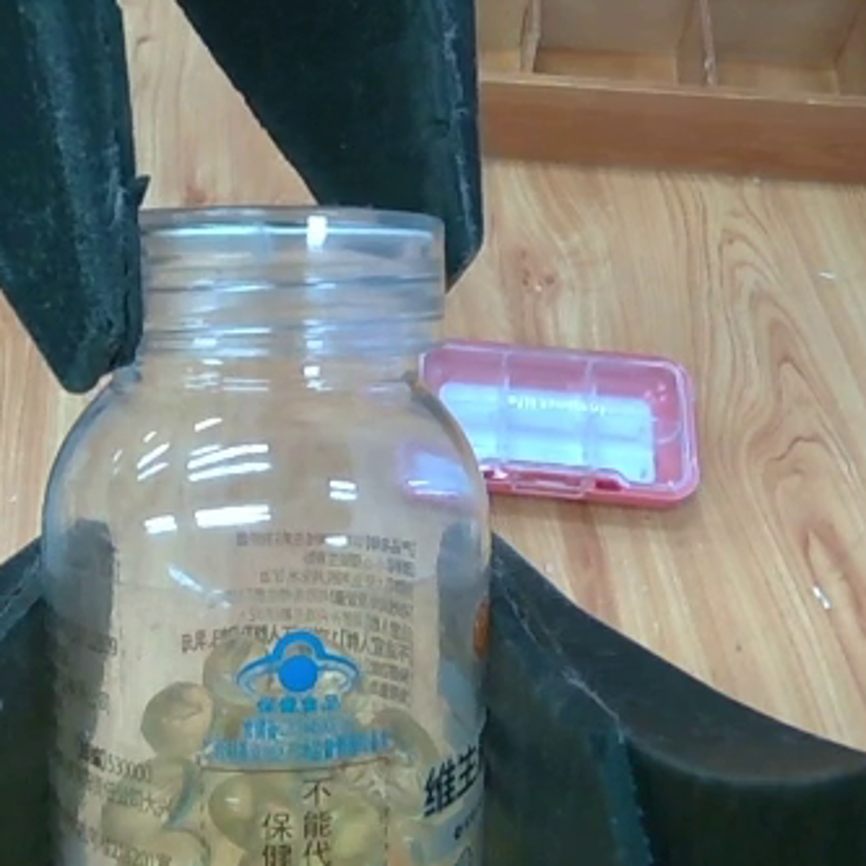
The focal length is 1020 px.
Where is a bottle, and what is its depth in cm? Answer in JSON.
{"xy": [266, 511], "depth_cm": 9.7}
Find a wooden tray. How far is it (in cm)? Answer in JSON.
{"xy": [620, 58], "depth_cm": 55.0}
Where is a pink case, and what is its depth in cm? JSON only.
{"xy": [563, 422], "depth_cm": 41.8}
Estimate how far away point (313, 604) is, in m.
0.097
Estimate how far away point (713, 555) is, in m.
0.395
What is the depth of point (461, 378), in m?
0.430
